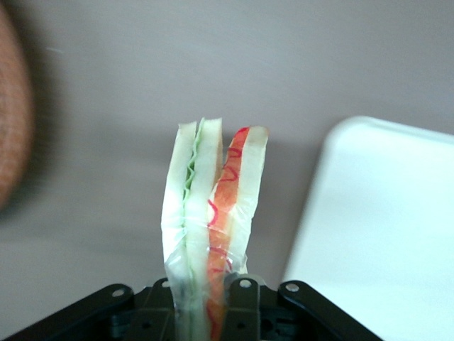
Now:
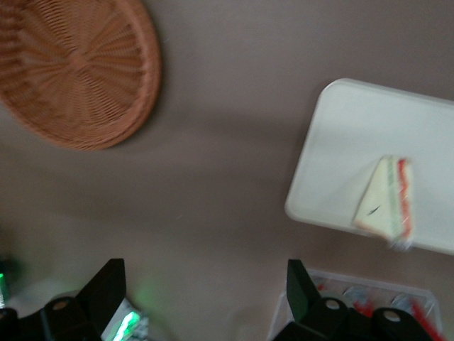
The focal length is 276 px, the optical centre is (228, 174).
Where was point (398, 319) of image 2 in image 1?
on the gripper
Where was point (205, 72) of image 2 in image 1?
[125, 105]
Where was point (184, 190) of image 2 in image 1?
hidden
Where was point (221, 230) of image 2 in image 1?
out of view
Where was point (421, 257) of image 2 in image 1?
out of view
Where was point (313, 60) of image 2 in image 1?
[310, 84]
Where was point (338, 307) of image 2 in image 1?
on the gripper
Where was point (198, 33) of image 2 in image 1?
[110, 37]
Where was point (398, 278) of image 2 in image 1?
out of view
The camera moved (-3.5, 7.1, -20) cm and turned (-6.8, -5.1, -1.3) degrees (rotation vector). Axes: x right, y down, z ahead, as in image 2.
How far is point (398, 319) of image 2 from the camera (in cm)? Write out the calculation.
In image 1: it moves with the camera, so can't triangulate
Depth by eye ≈ 9.2 cm
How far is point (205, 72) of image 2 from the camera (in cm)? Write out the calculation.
In image 1: (125, 105)
Lens distortion: small
With the camera's turn undone = (125, 105) rotated by (6.8, 5.1, 1.3) degrees = (151, 69)
Shift in x = 151 - 205 = -54 px
Pixels from centre = 151 - 228 = -77 px
Depth = (focal length · move right - pixels from centre · move ahead) / shift = (276 · (-3.5) - (-77) · (-20)) / (-54) = (-966 - 1540) / (-54) = -2506 / (-54) = 46.4 cm
